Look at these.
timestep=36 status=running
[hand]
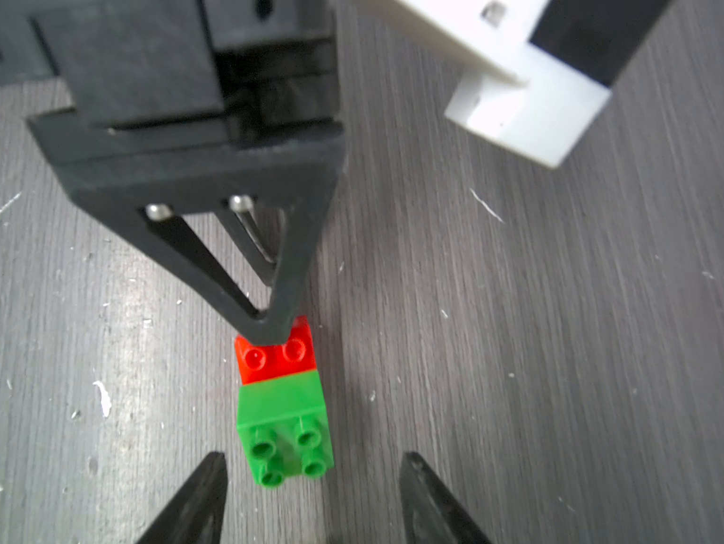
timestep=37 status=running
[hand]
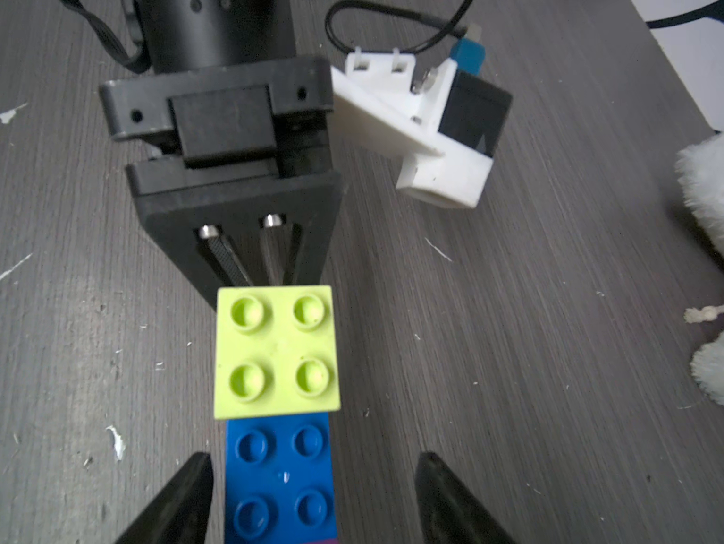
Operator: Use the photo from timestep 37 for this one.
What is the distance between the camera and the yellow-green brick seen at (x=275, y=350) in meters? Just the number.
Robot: 0.085
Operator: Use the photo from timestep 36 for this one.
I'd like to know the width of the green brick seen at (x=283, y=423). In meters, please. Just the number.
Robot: 0.030
